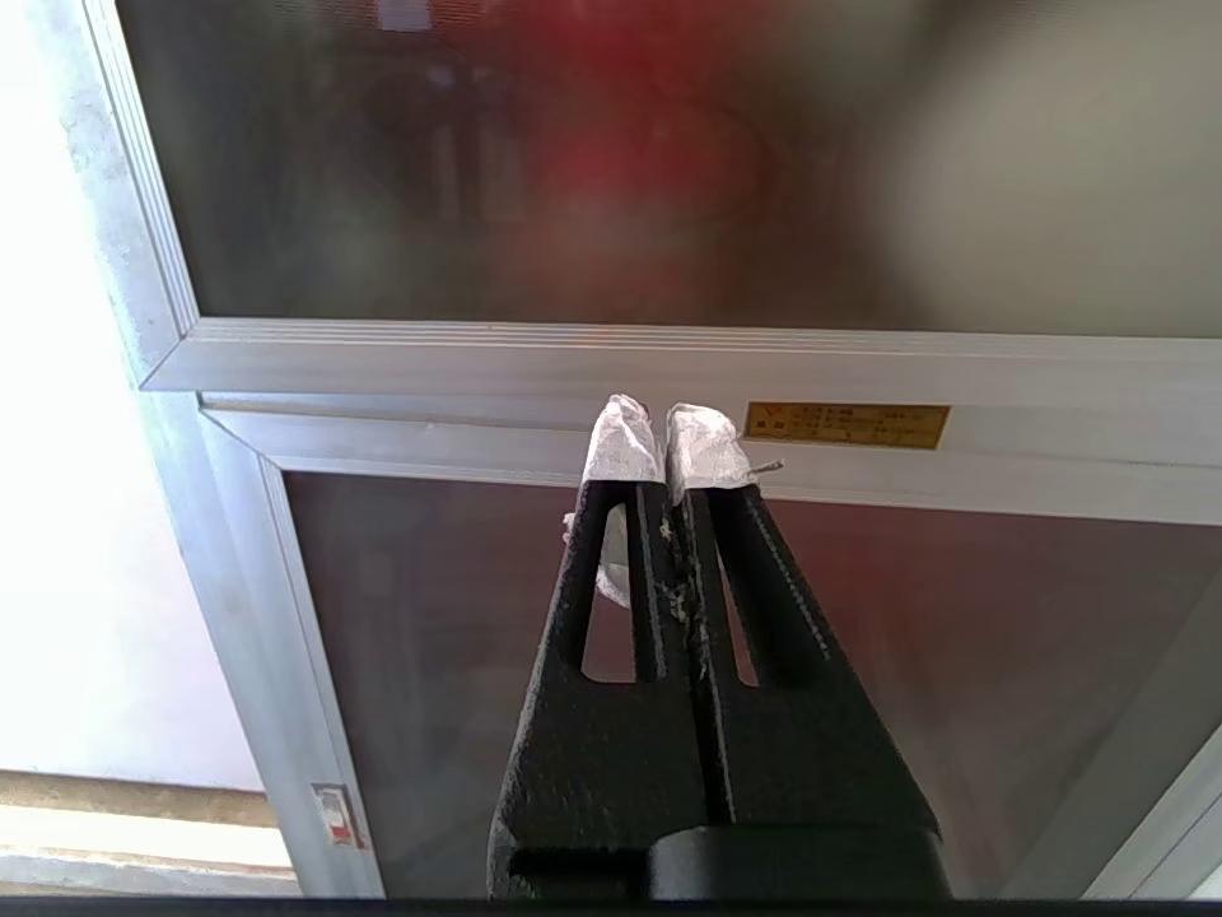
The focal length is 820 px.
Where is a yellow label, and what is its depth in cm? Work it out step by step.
Pixel: (862, 424)
Edge pixels: (746, 423), (943, 427)
Size in the image = √((943 − 746)² + (427 − 423)²) = 197 px
Actual size ≈ 8.6 cm
Distance from the camera = focal length × actual size ÷ size in the image = 820 × 8.6 ÷ 197 = 35.8 cm
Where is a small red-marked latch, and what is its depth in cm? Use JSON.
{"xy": [330, 794], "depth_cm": 58.7}
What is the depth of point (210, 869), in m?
1.05
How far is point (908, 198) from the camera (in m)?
0.33
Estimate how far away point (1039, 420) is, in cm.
34.9
